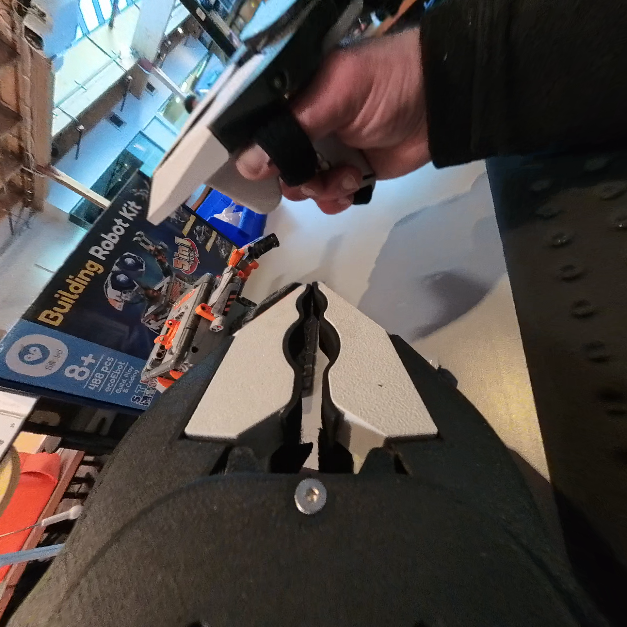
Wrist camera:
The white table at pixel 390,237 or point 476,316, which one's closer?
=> point 476,316
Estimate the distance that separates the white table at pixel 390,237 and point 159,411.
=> 257 millimetres
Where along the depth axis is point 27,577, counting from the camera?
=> 1179 millimetres
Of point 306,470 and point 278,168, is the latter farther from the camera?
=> no
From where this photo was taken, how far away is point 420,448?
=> 61 millimetres
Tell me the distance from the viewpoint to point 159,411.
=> 69 millimetres
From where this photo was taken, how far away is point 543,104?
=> 126 millimetres
